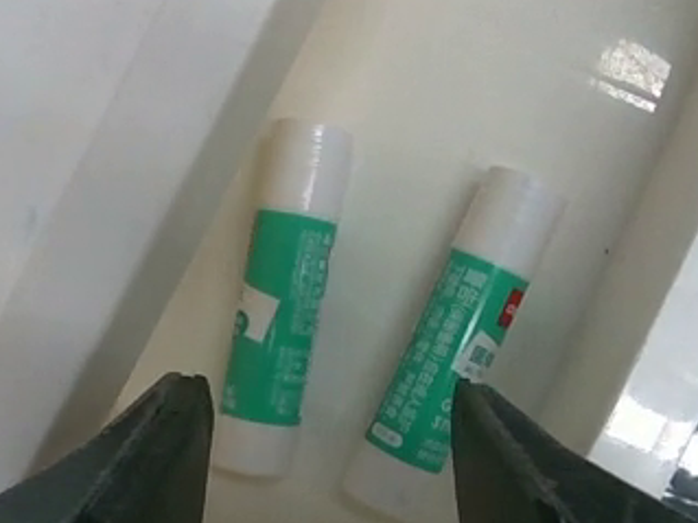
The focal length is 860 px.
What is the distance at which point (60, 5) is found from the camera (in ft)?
0.46

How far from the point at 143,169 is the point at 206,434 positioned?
0.04 metres

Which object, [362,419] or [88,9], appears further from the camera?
[362,419]

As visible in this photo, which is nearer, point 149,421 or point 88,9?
point 149,421

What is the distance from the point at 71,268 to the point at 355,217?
9.3cm

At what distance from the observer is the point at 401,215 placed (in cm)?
20.7

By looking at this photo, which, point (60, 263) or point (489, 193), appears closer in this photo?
point (60, 263)

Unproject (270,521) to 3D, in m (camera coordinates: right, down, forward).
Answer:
(-0.019, 0.063, 0.206)

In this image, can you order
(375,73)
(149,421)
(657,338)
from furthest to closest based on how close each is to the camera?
(375,73)
(657,338)
(149,421)

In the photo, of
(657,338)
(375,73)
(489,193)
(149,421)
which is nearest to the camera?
(149,421)

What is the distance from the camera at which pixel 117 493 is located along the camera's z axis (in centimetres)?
9.0

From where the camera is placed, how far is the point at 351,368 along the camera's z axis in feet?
0.68

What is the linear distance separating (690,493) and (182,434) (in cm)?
28.4

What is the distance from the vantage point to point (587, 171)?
0.20 m

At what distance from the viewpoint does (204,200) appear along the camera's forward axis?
0.448 ft

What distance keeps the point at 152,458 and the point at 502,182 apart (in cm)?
11.4

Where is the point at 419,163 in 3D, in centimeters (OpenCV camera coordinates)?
(1.7, -2.4, 20.8)

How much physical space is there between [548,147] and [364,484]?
0.09m

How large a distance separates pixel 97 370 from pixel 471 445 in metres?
0.06

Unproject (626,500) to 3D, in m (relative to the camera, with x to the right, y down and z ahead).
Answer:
(0.029, 0.025, 0.088)

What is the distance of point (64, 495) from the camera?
8.8 cm

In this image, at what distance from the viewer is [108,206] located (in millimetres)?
127

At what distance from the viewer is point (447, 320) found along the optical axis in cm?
18.8
